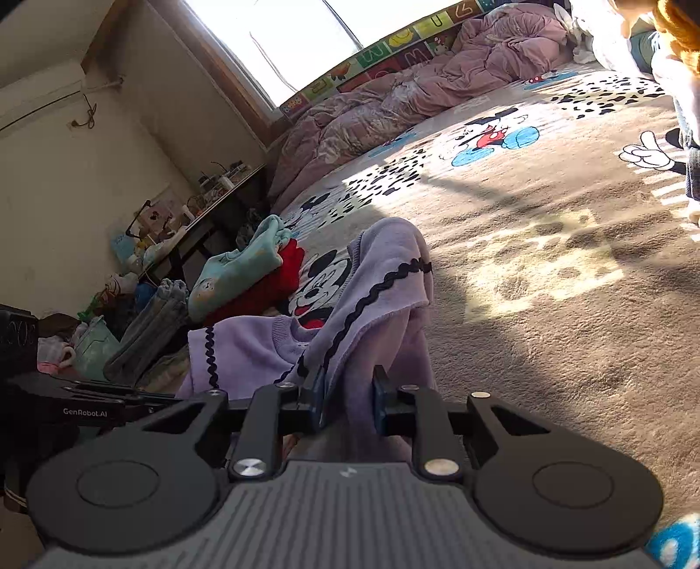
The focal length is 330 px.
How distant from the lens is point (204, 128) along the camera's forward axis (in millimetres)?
1815

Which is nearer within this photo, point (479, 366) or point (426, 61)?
point (479, 366)

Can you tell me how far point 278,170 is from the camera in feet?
5.477

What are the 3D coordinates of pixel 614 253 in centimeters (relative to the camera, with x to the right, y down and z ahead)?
(22.3, -3.4, 19.9)

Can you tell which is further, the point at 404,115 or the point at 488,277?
the point at 404,115

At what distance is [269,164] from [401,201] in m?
1.578

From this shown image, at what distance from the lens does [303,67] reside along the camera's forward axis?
149.4 centimetres

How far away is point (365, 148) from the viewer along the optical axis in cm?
125.7

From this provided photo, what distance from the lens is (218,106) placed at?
1.688 metres

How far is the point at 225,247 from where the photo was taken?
2273 millimetres

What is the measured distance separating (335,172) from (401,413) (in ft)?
4.233

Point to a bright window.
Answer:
(280,39)

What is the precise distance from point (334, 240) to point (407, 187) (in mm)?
179

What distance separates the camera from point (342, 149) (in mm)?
1304

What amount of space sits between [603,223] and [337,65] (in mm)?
1614

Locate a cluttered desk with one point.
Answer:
[205,210]

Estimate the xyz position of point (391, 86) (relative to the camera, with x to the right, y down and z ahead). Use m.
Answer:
(0.211, -0.963, 1.269)

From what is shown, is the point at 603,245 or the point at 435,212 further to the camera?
the point at 435,212

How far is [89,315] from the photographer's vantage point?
116.3 centimetres
